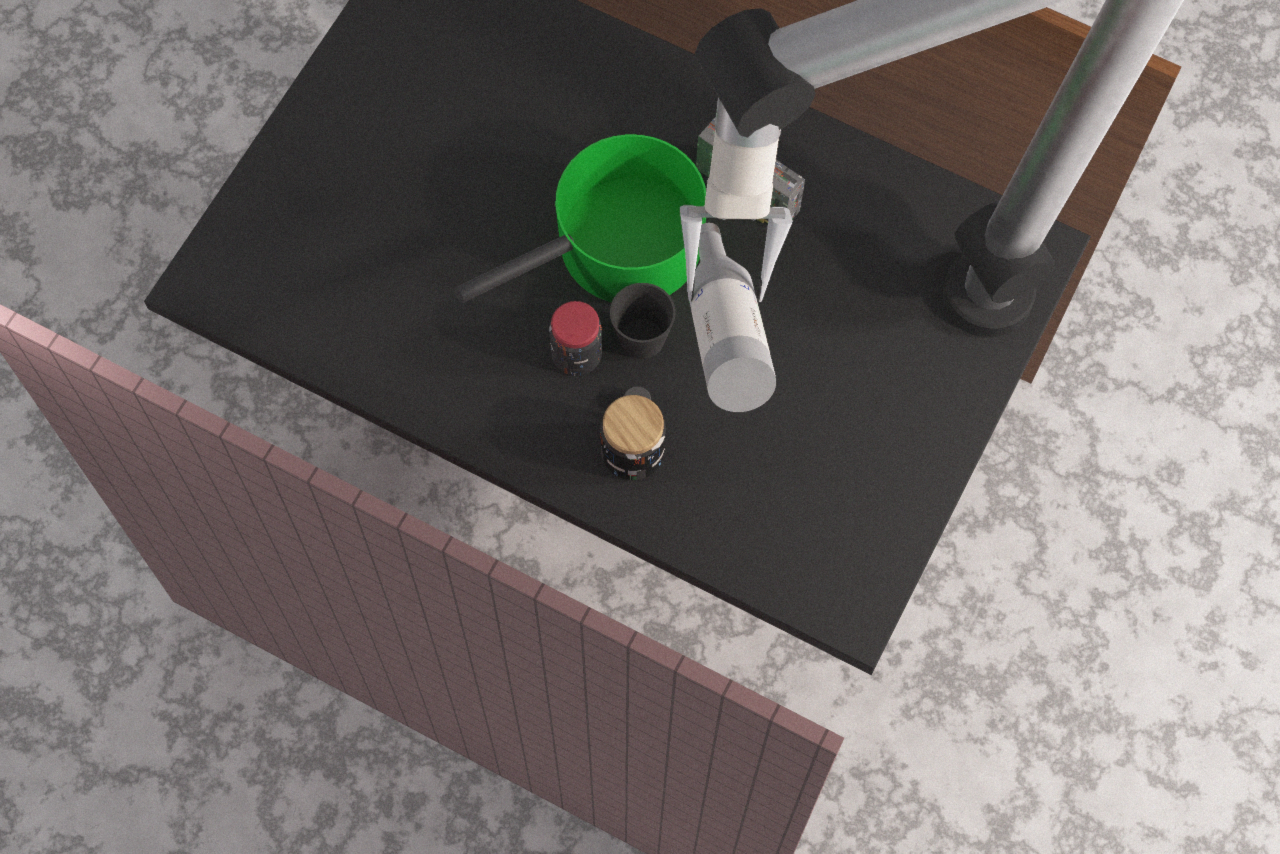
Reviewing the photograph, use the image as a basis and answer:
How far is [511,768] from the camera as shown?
326.8 centimetres

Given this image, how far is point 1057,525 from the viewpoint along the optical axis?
3.547 metres

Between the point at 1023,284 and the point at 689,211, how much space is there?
574 mm

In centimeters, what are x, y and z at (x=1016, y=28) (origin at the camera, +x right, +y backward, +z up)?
(50.1, -276.8, 53.0)

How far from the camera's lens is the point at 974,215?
8.730 feet

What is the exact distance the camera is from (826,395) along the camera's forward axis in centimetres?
276.0

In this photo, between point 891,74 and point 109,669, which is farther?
point 109,669

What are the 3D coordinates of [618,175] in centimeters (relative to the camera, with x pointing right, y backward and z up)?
(-3.0, -286.2, 34.6)

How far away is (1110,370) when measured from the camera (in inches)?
143.84

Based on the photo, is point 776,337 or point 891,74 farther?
point 891,74

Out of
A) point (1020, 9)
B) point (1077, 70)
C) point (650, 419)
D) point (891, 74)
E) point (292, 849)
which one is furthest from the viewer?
point (292, 849)

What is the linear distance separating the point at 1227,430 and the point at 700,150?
4.207 ft

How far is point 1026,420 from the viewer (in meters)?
3.617

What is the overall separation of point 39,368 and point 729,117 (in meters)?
0.896

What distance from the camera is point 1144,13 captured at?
2160mm

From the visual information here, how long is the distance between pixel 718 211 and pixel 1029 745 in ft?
4.774

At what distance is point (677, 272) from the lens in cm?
275.9
